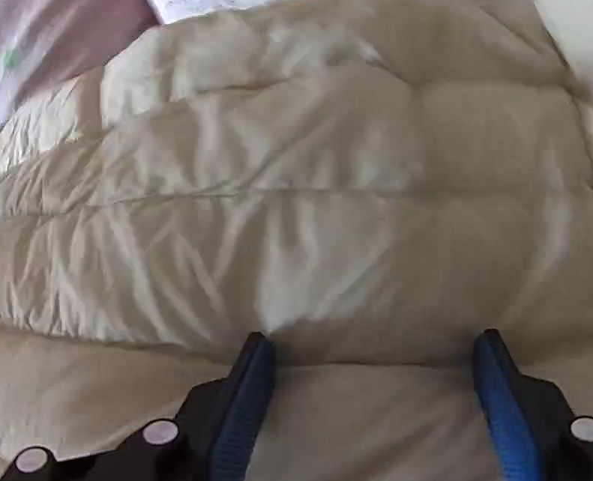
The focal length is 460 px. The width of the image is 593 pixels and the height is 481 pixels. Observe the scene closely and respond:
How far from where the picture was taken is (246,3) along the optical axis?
0.26 metres

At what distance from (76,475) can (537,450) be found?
0.260 ft

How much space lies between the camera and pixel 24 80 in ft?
1.05

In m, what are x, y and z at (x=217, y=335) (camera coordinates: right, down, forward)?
(-0.022, 0.026, 0.125)

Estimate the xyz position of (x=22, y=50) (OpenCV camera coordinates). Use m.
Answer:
(-0.236, -0.153, 0.310)

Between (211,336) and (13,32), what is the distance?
34.2 centimetres

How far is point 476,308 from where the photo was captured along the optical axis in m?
0.11

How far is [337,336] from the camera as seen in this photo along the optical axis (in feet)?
0.38

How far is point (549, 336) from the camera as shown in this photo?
10.5 centimetres

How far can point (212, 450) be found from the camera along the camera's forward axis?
7.3 centimetres

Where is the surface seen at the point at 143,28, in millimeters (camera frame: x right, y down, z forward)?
(-129, -167, 327)

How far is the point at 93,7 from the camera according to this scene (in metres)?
0.30

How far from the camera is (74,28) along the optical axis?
305 millimetres

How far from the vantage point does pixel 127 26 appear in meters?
0.32
